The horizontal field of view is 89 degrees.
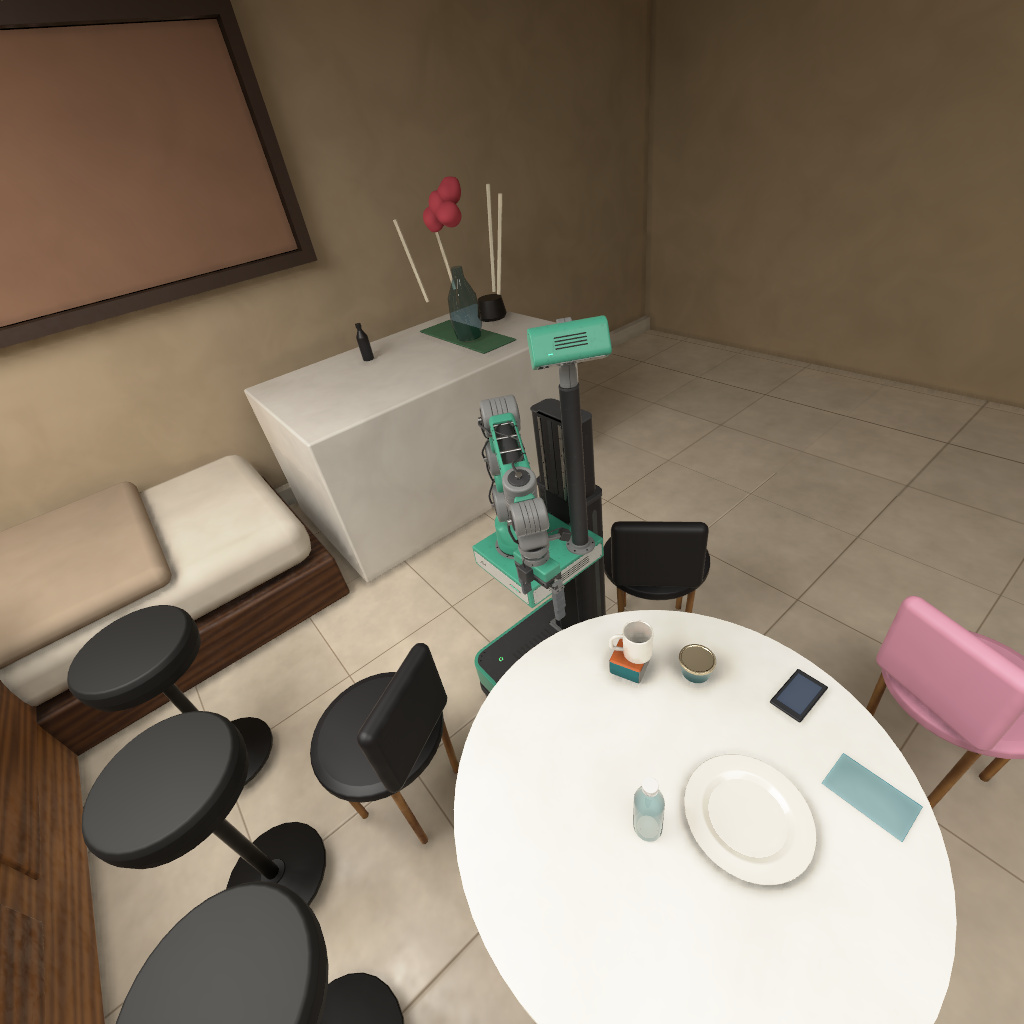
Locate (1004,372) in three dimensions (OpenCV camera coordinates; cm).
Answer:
(325.2, -92.1, 341.6)

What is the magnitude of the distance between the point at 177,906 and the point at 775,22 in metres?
5.742

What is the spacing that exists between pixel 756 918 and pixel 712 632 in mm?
683

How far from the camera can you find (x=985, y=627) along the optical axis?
2.210m

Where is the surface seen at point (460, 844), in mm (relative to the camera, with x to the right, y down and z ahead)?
(-115, 745, 1159)

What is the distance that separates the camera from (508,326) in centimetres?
332.8

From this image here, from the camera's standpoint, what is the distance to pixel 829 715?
1274 millimetres

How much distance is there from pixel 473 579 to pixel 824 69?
4012mm

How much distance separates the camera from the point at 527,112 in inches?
146.35

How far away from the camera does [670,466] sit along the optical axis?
345.5cm

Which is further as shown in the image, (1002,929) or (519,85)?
(519,85)

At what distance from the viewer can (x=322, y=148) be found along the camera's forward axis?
9.903 ft

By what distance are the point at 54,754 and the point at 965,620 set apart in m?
3.898

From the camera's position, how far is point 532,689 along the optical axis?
56.81 inches

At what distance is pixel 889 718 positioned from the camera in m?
1.966

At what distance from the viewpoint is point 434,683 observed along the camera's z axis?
1617 mm

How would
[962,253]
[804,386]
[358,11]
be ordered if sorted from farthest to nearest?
[804,386], [962,253], [358,11]

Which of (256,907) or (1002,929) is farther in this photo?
(1002,929)

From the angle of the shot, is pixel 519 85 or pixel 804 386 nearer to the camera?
pixel 519 85

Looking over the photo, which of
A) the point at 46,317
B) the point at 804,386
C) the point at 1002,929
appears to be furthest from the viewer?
the point at 804,386

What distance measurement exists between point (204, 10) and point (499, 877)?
366.8cm

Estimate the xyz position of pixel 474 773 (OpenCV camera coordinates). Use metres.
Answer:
(-0.093, 0.647, 1.280)

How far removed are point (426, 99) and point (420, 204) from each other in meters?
0.578
